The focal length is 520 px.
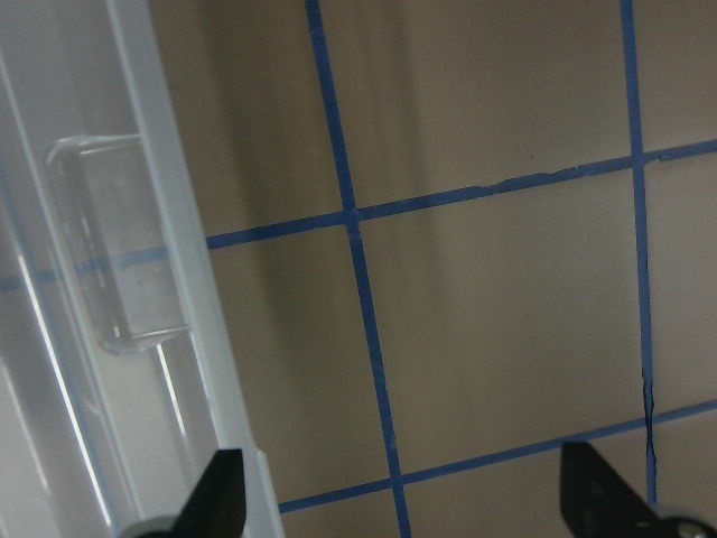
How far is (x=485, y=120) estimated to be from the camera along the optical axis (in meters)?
0.400

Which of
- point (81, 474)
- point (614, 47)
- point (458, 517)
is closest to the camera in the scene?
point (614, 47)

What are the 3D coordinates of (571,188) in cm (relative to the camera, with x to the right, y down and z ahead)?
(17.0, -6.5, 42.1)

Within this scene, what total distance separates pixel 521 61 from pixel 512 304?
0.192 metres

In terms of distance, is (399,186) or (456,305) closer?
(399,186)

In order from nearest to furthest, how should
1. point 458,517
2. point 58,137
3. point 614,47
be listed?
point 58,137 → point 614,47 → point 458,517

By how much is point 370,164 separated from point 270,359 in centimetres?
17.5

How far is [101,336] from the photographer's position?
1.320ft

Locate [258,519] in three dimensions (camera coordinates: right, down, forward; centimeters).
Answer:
(-4.8, 11.7, 24.3)

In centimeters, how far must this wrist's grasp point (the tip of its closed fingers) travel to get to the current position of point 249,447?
15.4

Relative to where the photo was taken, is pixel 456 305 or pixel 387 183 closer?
pixel 387 183

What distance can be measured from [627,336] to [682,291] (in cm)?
6.1

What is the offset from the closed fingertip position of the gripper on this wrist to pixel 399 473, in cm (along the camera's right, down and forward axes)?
(2.2, 12.3, 30.1)

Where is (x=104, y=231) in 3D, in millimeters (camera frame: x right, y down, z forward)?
(-189, -28, 385)

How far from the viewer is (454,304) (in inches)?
16.98

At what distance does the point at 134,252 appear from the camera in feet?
1.284

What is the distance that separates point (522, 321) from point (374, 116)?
210 mm

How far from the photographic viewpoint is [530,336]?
1.463 ft

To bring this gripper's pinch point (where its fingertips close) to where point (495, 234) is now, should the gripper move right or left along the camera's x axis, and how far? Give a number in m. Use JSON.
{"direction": "right", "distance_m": 0.097}

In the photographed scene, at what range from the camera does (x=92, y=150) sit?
372 millimetres

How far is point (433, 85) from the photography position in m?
0.390

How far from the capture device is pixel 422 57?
38.4cm

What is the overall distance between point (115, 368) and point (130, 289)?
0.066 m

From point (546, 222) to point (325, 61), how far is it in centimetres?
21.5

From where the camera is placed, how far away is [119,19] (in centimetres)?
35.6

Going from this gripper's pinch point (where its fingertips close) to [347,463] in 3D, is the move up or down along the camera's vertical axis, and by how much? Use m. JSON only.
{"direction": "down", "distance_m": 0.111}
